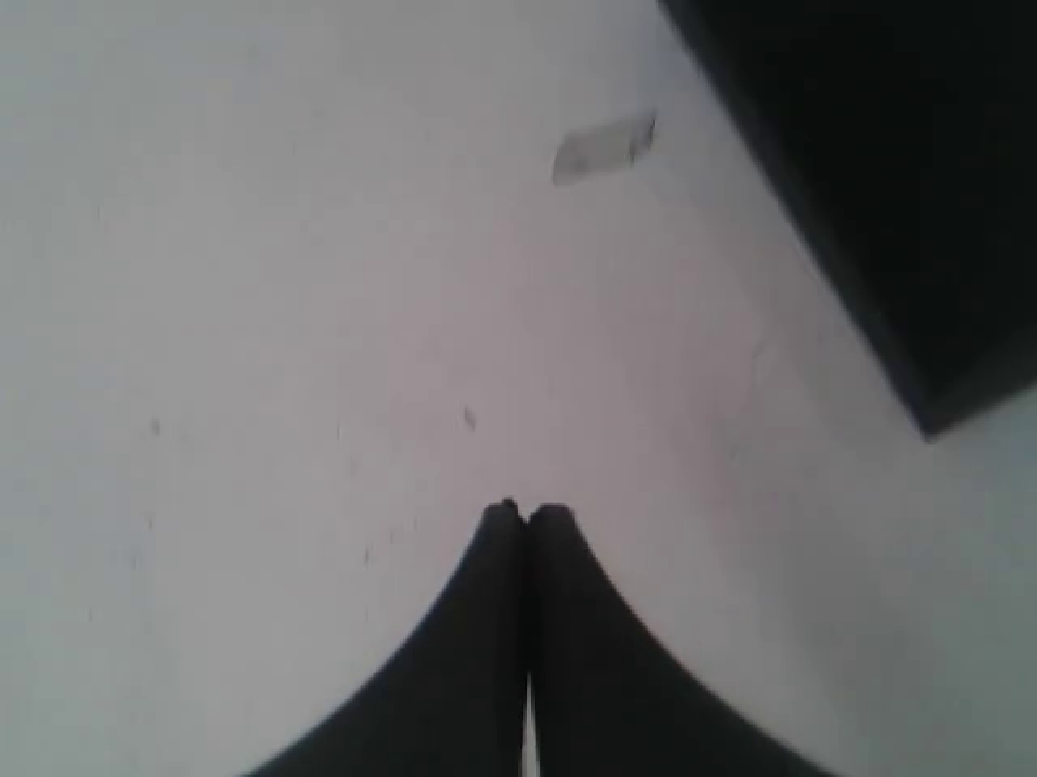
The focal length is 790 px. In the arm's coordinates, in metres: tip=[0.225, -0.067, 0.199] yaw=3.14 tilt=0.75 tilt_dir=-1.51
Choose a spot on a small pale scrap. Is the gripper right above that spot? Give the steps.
Small pale scrap: pixel (603, 146)
Spot straight below the gripper: (553, 637)
Gap right in the picture ≈ 0.028 m
Gap up in the picture ≈ 0.218 m
Picture right, in the arm's axes = (cos(yaw), sin(yaw)) = (cos(3.14), sin(3.14)) = (-1.000, 0.002)
Picture up, in the arm's axes = (-sin(yaw), cos(yaw)) = (-0.002, -1.000)
Move = gap right × picture right + gap up × picture up = 0.028 × (-1.000, 0.002) + 0.218 × (-0.002, -1.000) = (-0.028, -0.218) m
Target = tip + move = (0.225, -0.067) + (-0.028, -0.218) = (0.197, -0.285) m
Length of the move = √((-0.028)² + (-0.218)²) = 0.220 m
Lined up (within 0.02 m)? 0.220 ≥ 0.02, so no
